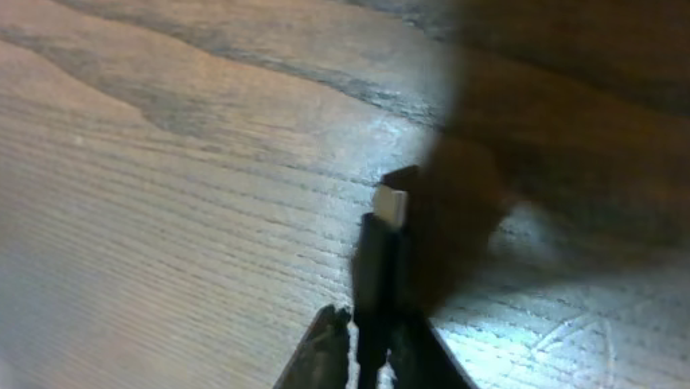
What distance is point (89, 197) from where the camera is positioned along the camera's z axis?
130 mm

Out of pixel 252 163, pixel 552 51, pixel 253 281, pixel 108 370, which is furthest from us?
pixel 108 370

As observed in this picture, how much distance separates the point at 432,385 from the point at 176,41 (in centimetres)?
7.8

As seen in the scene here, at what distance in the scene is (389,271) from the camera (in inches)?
3.40

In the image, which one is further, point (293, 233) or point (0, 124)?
point (0, 124)

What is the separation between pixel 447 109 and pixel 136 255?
0.108 metres

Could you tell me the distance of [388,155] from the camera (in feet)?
0.261

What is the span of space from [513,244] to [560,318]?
18 mm

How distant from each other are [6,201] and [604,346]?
18.4 centimetres

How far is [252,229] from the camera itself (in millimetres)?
106

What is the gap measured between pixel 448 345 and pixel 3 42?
13.2 centimetres

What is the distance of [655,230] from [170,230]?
0.111 meters

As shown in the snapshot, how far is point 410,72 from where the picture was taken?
70 mm

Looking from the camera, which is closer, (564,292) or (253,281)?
(564,292)

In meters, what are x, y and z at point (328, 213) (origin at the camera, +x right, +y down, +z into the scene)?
(-0.003, 0.004, 0.093)

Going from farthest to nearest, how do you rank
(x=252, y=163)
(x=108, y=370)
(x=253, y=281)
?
(x=108, y=370) > (x=253, y=281) > (x=252, y=163)

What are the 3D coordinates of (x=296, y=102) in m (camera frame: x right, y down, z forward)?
(-0.009, -0.017, 0.082)

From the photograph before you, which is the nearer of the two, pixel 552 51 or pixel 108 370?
pixel 552 51

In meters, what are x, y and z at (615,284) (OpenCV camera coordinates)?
(0.046, 0.015, 0.073)

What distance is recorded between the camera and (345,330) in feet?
0.288

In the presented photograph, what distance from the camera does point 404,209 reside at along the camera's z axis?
0.274ft

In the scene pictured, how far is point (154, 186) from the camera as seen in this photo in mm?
114

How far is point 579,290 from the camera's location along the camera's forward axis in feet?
0.251
